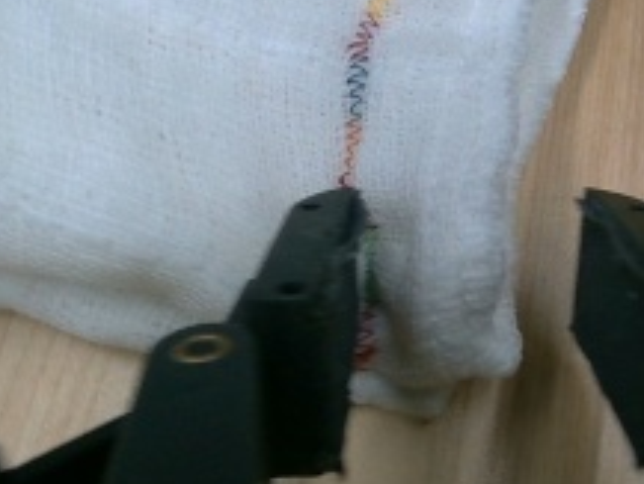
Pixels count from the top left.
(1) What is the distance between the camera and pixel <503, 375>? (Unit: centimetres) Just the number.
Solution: 10.4
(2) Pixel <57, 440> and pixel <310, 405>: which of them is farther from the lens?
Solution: pixel <57, 440>
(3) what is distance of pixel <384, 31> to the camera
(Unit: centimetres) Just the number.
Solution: 11.3
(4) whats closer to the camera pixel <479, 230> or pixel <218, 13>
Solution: pixel <479, 230>
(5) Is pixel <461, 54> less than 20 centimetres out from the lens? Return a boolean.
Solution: True
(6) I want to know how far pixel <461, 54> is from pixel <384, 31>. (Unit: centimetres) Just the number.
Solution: 1.4
